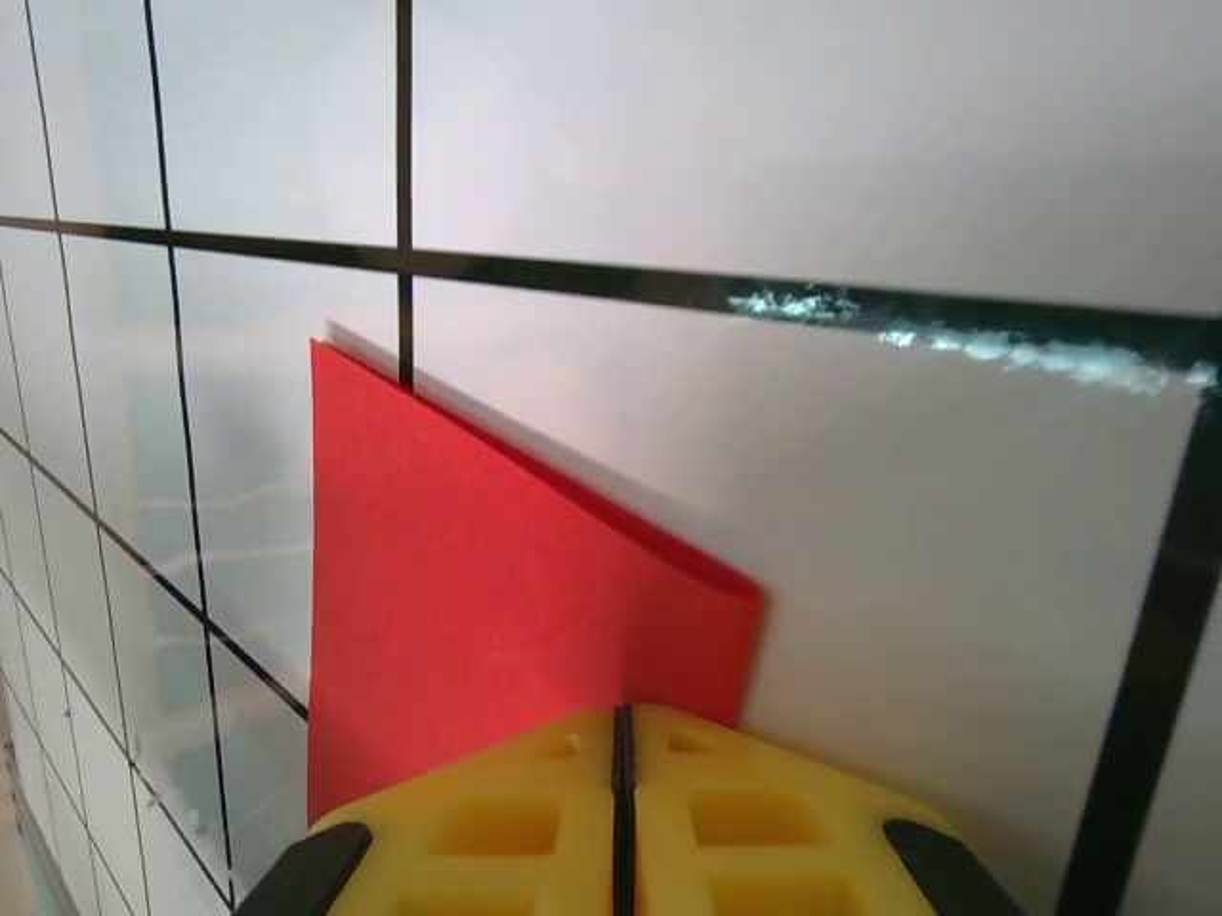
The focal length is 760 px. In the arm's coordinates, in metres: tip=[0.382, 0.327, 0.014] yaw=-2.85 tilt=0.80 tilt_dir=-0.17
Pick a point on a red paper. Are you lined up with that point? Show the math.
Red paper: at (493, 600)
Where the gripper would land if it went straight down: (639, 737)
Gap right in the picture ≈ -0.026 m
Gap up in the picture ≈ 0.013 m
Picture right, in the arm's axes = (cos(yaw), sin(yaw)) = (cos(-2.85), sin(-2.85)) = (-0.958, -0.287)
Picture up, in the arm's axes = (-sin(yaw), cos(yaw)) = (0.287, -0.958)
Move = gap right × picture right + gap up × picture up = -0.026 × (-0.958, -0.287) + 0.013 × (0.287, -0.958) = (0.029, -0.005) m
Goal = tip + move = (0.382, 0.327) + (0.029, -0.005) = (0.411, 0.322) m
Distance to move = √(0.029² + (-0.005)²) = 0.029 m
Lined up (within 0.02 m)? 0.029 ≥ 0.02, so no
